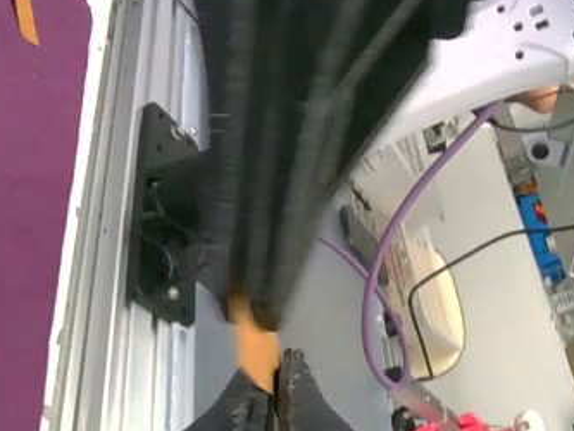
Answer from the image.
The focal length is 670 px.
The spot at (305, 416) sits 100 mm from the camera.
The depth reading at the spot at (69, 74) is 517 mm.
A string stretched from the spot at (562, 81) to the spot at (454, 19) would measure 322 mm.
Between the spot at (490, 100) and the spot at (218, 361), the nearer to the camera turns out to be the spot at (490, 100).
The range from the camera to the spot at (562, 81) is 437 mm.
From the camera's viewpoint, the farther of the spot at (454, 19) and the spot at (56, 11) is the spot at (56, 11).
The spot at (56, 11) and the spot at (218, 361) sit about 302 mm from each other.
